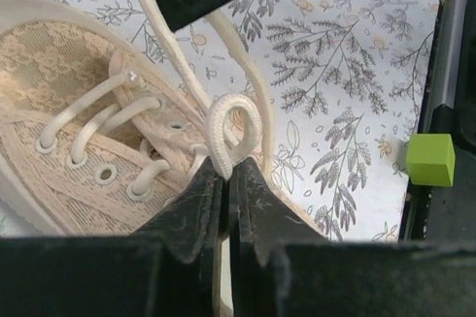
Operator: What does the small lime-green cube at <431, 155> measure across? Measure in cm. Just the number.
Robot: 3.0
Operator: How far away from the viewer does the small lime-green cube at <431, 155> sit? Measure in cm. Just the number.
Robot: 26.8
